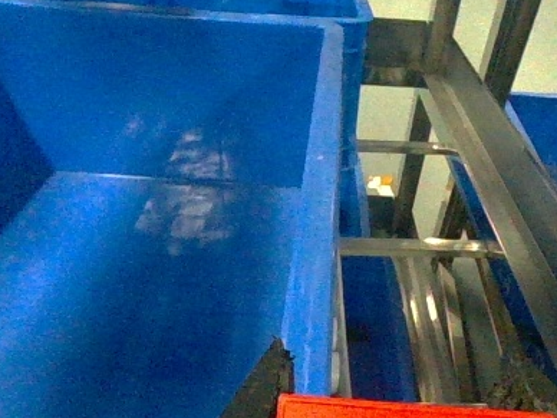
> Depth ordering question: the big blue crate at [85, 308] in front of the spot at pixel [6, 102] relative to the camera? True or false?
True
> Guess how far the spot at pixel [297, 346] is from the lens. [meters] A rough figure will do.
0.21
> What depth would a depth sensor at the camera report for the spot at pixel [165, 377]? [meters] A rough figure will do.
0.41
> I'd like the distance from the camera to the spot at pixel [220, 155]. [meters] A rough figure will do.
0.59
> From the camera's viewpoint, is the spot at pixel [455, 161] closer in than the spot at pixel [445, 19]? True or false?
True
> What is the distance between the spot at pixel [297, 346] and the big blue crate at [85, 308], measured point to point? [meters] A rough figure will do.
0.30
